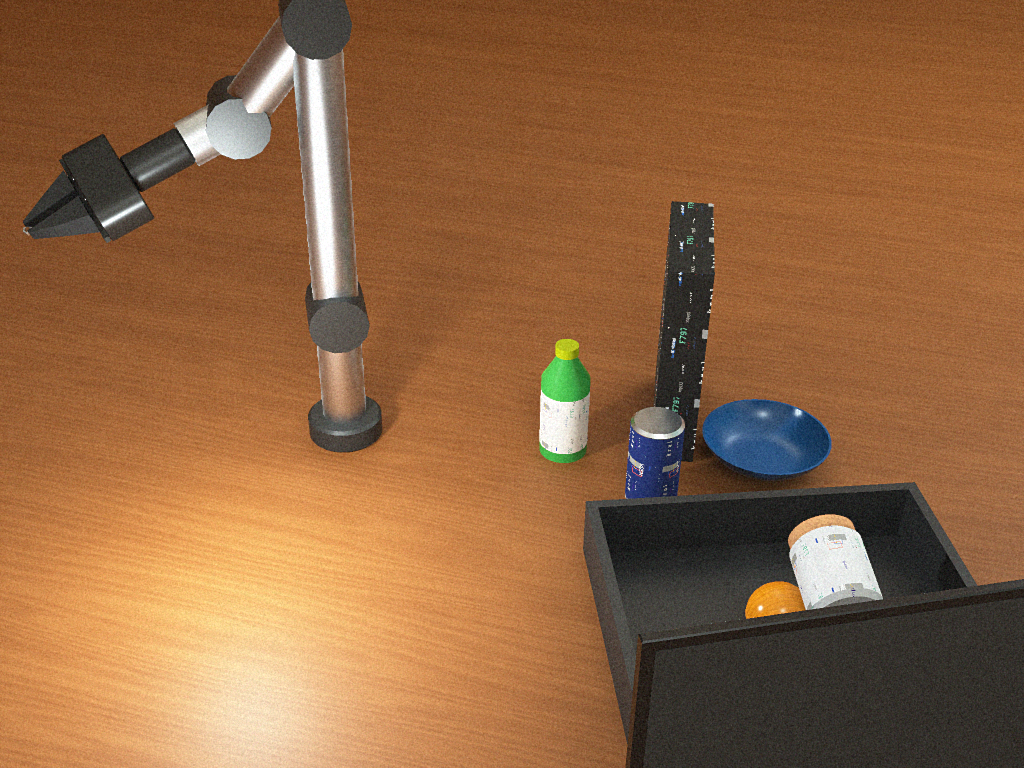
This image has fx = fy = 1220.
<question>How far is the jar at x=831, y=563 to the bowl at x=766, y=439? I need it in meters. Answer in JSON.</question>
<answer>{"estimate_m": 0.40}</answer>
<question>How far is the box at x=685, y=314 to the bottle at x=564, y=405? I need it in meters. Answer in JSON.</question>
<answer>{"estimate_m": 0.20}</answer>
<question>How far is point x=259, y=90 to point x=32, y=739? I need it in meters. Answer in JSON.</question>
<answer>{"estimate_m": 0.74}</answer>
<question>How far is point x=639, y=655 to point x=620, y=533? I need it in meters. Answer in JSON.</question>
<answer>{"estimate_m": 0.71}</answer>
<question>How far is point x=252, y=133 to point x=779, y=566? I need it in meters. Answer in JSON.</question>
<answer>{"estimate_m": 0.80}</answer>
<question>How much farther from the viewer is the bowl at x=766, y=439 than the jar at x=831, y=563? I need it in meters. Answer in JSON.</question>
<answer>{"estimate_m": 0.39}</answer>
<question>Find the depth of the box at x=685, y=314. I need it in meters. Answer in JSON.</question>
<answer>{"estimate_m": 1.49}</answer>
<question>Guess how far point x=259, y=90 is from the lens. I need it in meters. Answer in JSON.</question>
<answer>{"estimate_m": 1.39}</answer>
